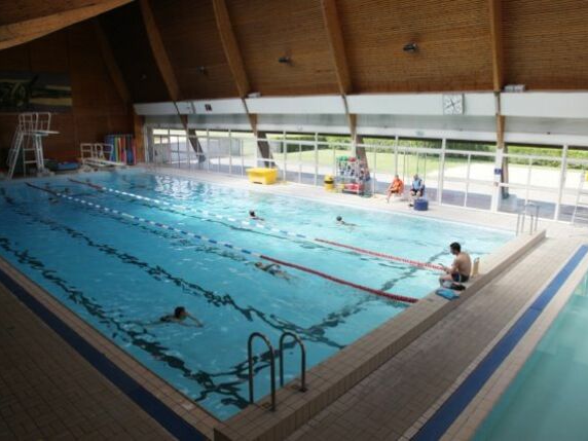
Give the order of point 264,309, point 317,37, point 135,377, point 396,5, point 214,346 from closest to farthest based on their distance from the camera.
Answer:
point 135,377 < point 214,346 < point 264,309 < point 396,5 < point 317,37

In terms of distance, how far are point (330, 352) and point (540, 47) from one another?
9257mm

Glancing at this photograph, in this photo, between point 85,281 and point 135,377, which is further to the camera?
point 85,281

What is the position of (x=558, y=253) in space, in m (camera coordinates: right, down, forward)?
(5.63, 0.70, 9.95)

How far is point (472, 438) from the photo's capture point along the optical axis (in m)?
4.28

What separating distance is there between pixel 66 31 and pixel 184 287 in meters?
19.1

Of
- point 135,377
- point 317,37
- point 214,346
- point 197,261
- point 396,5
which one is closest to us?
point 135,377

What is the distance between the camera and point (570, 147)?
12.3 m

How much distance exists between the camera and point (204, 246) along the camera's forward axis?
11.1m

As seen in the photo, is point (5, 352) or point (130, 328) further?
point (130, 328)

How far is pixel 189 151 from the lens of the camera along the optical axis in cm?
2409

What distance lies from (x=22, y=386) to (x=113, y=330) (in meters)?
1.94

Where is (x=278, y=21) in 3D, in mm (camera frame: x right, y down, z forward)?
(-517, -6443, 15144)

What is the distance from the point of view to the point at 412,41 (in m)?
12.8

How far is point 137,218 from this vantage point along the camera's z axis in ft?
45.2

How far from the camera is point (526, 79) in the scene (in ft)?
39.1

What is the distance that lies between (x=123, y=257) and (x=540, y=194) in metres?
14.4

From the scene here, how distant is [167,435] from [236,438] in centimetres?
84

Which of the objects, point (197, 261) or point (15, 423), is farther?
point (197, 261)

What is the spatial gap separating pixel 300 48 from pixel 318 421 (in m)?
13.3

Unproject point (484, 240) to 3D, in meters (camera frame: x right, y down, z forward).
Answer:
(4.65, 0.48, 11.41)

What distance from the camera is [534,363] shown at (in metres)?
5.84

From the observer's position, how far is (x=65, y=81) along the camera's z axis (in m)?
22.9
